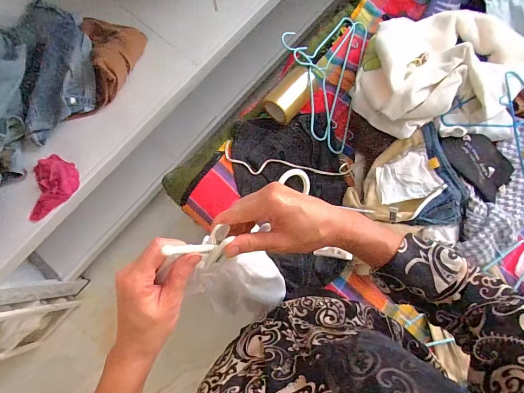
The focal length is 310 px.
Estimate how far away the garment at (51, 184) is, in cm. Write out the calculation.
Edges: (42, 158), (42, 219)
Real span ≈ 18.2 cm
Span in the image = 219 - 158 = 61 px
Depth = focal length * real span / span in the image = 310 * 18.2 / 61 = 92.5 cm
